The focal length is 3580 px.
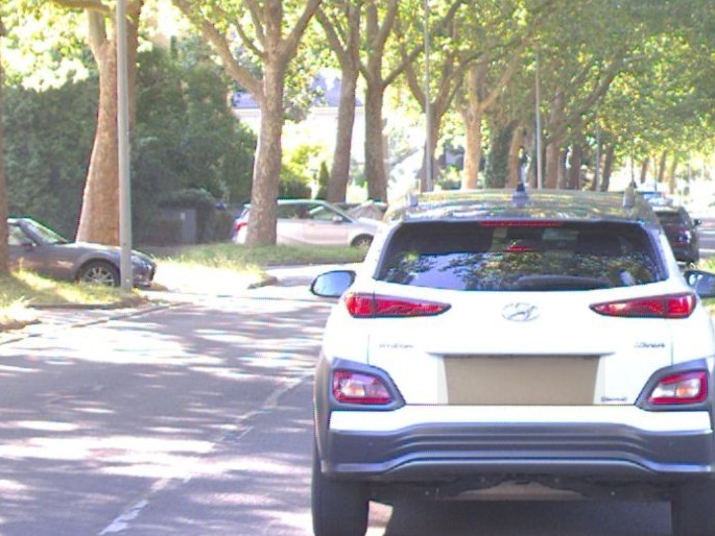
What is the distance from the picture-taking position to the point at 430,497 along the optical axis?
49.4 ft

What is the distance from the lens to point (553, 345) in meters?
14.5

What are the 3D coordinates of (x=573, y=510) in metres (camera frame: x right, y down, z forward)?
(0.93, 1.04, 15.40)

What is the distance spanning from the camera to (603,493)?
49.0 ft

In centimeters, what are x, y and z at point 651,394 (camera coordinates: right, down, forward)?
(120, 52, 1459)

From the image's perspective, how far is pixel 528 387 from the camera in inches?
573

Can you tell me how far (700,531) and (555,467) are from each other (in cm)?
85

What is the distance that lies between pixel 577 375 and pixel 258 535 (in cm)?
213

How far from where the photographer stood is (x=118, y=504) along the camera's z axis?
17.9 m

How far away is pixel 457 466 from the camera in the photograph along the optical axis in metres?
14.5

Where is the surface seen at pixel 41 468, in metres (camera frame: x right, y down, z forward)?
(-1.77, 1.12, 20.14)

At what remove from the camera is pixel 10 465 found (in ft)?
66.1

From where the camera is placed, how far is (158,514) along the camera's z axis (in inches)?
677

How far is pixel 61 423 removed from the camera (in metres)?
24.1

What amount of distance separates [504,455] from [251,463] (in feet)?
19.1
